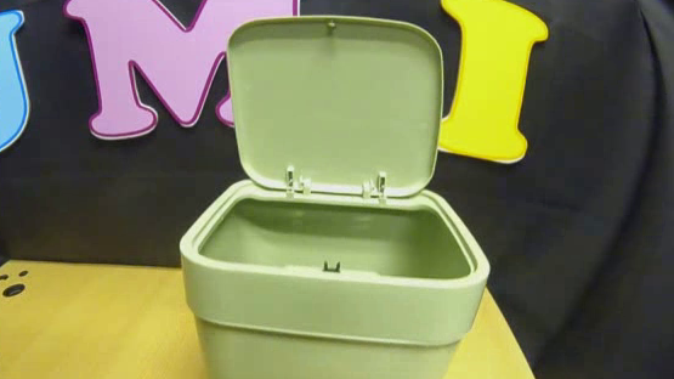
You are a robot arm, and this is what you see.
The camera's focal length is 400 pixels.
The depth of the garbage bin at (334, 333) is 212 mm.
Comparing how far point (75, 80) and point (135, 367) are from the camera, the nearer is point (135, 367).
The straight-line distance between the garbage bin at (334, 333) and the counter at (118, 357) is 403 mm.
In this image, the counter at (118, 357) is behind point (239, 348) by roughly 206 mm.
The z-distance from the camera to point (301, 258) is 435 mm.
